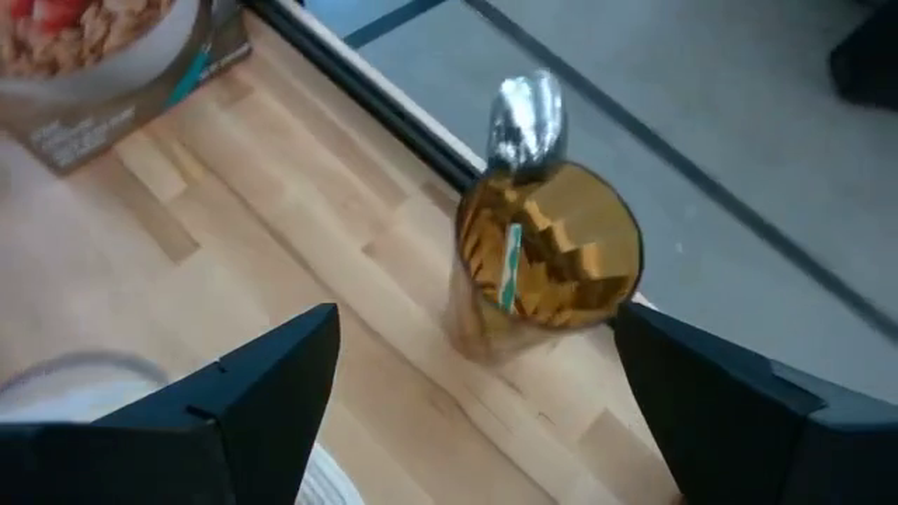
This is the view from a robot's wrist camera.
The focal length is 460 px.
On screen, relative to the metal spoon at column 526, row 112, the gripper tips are lower.
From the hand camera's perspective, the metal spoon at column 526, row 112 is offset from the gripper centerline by 0.042 meters up.
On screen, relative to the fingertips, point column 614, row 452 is lower.
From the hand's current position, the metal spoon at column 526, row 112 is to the right.
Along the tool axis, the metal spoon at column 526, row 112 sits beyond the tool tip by 0.132 meters.
